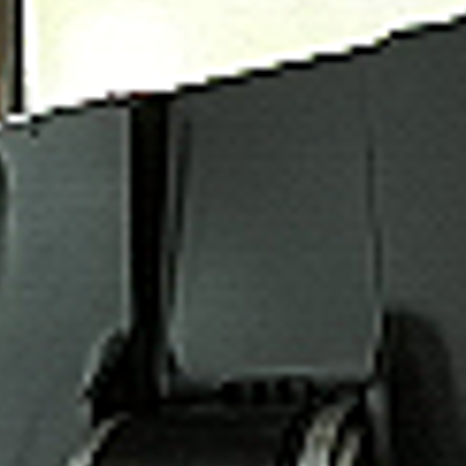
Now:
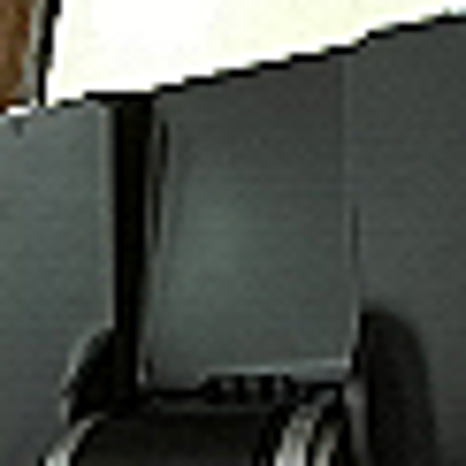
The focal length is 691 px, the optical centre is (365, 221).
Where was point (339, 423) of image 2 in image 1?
[362, 428]
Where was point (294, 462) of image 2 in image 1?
out of view
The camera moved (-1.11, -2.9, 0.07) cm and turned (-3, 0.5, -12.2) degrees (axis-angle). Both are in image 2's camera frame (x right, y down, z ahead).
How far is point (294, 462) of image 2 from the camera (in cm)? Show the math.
Same point in image 1: out of view, so can't triangulate
Depth: about 37.3 cm
